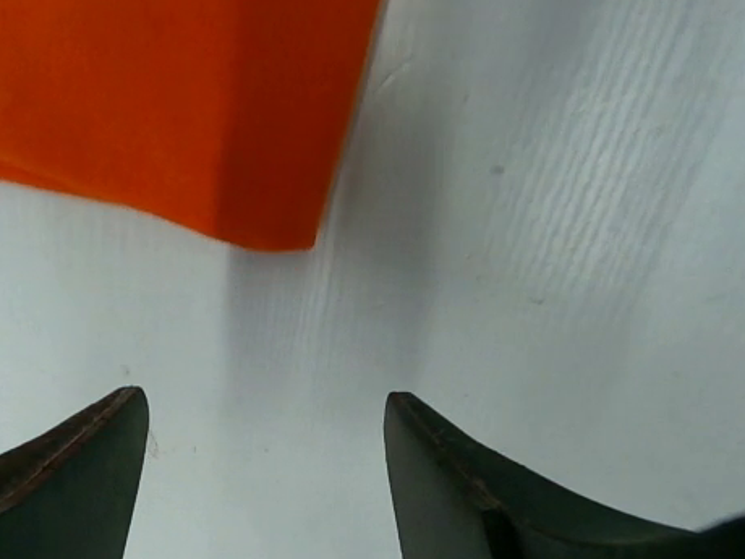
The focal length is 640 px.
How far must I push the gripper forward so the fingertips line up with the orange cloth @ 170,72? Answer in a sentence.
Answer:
It's 6.4 centimetres.
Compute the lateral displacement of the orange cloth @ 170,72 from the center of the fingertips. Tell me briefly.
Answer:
Should be 2.3 centimetres to the left.
